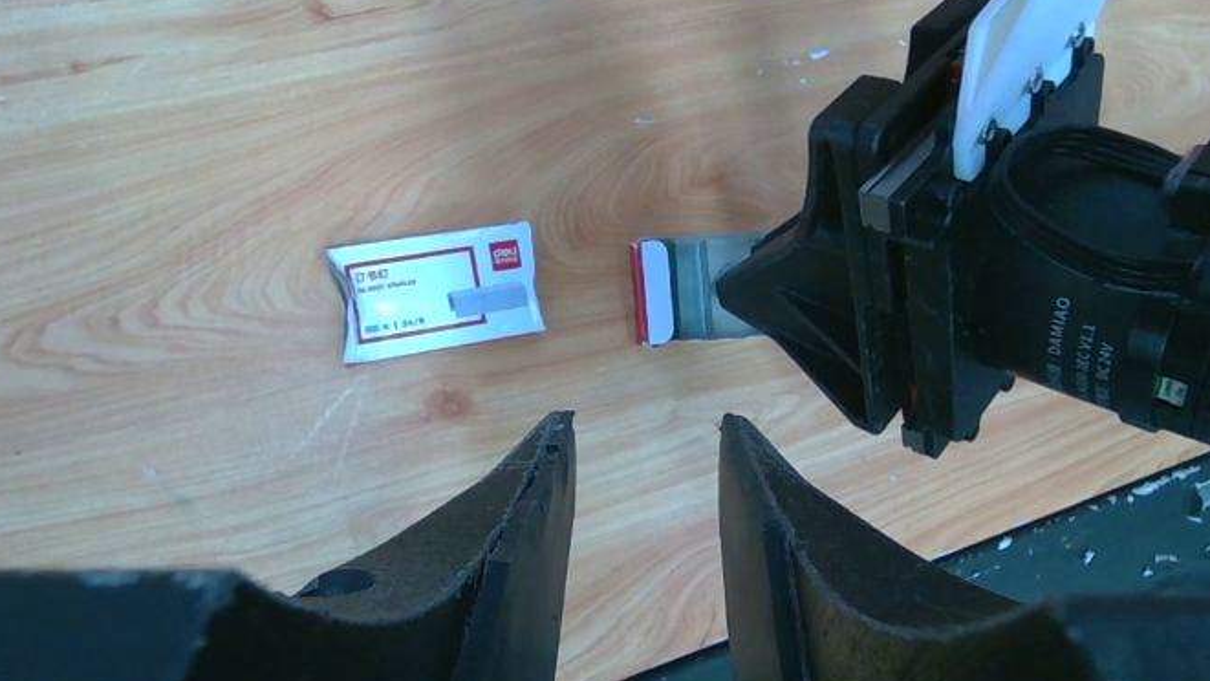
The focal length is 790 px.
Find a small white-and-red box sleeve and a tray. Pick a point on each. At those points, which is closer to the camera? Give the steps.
Small white-and-red box sleeve: at (440, 291), depth ≈ 26.5 cm
Tray: at (678, 290), depth ≈ 29.3 cm
Depths: 26.5 < 29.3
Closer: small white-and-red box sleeve
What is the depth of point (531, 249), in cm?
27.4
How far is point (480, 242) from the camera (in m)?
0.269
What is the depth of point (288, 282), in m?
0.264
